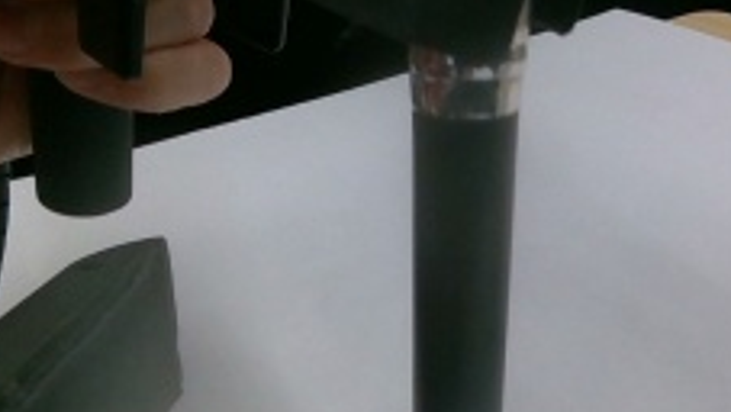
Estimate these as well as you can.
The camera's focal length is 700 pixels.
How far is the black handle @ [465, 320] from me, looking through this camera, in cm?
about 11.3 centimetres

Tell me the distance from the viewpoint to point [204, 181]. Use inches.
about 17.3 inches

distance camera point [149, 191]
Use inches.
about 17.4 inches

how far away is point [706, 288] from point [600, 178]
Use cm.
about 9.9 centimetres

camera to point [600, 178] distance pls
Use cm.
about 36.3 centimetres

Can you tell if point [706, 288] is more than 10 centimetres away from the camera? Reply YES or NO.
YES

